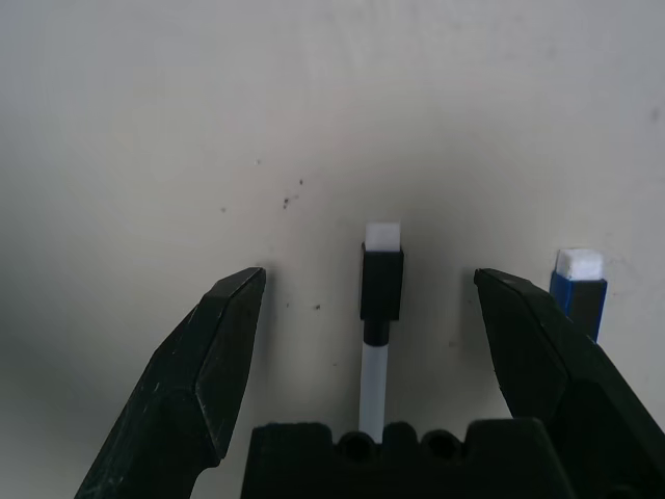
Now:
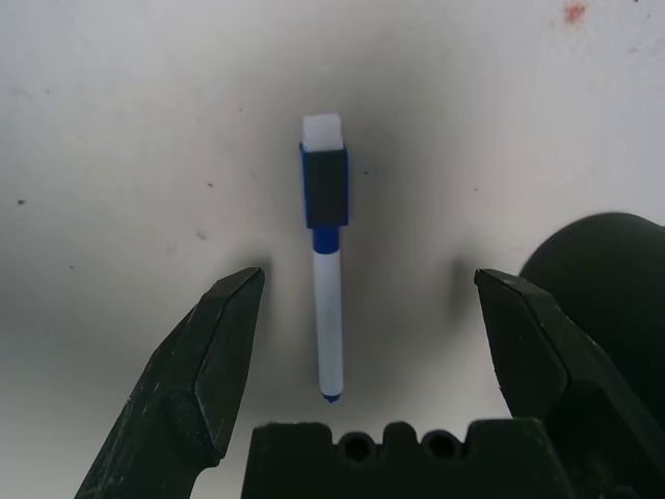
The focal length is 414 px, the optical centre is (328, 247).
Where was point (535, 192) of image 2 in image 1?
out of view
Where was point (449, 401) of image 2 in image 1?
out of view
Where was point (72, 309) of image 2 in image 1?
[323, 398]
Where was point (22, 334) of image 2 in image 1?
[276, 417]
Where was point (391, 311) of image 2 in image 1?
hidden
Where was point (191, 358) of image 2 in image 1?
on the gripper
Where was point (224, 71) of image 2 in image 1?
[496, 214]
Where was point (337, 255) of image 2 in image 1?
hidden
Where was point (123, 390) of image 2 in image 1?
hidden
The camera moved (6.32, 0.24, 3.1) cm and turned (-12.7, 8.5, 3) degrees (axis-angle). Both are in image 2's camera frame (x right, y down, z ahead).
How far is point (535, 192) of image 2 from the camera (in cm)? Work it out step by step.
In image 1: out of view, so can't triangulate
Depth by eye ≈ 14.7 cm
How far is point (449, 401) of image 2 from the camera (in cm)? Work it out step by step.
In image 1: out of view, so can't triangulate
Depth by eye ≈ 19.9 cm
